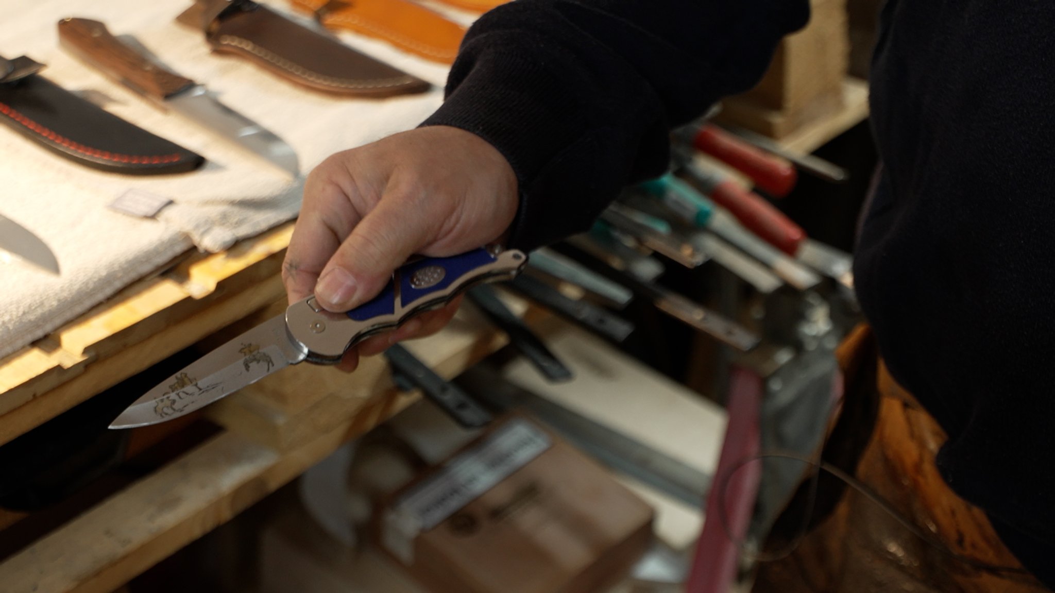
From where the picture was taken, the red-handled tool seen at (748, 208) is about 861 mm away.
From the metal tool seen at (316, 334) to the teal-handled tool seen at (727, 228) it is 341 mm.
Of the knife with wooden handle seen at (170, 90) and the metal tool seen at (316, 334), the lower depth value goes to the metal tool.
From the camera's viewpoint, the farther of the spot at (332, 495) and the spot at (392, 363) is the spot at (332, 495).
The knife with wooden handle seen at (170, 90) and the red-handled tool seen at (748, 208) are 363 mm apart.
